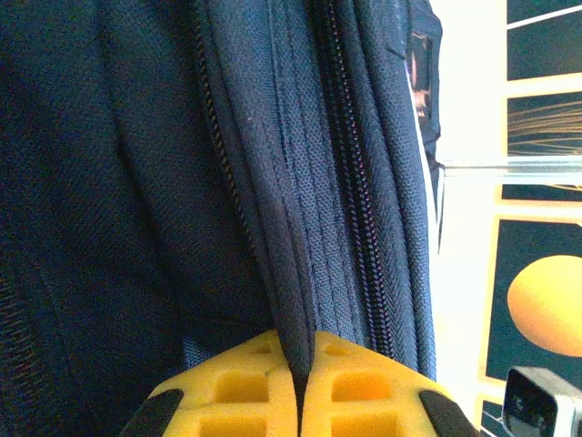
Q: Guess how far pixel [211, 370] is from the lens. In centimeters, please. Digits only.
A: 7.0
Q: What's the range from the camera to pixel [171, 309]? In centimeters, please. Digits only.
A: 9.2
Q: depth from camera for pixel [246, 330]
In centimeters, please. Digits only.
A: 9.3
Q: From the camera, how far is pixel [105, 358]? In centimeters, please. Digits only.
A: 9.0
Q: In this picture, how far from the camera is pixel [126, 69]? In centimeters, please. Digits only.
A: 8.2
Q: So how far away from us is pixel [90, 361] in this picture? In centimeters, please. Digits only.
A: 8.8
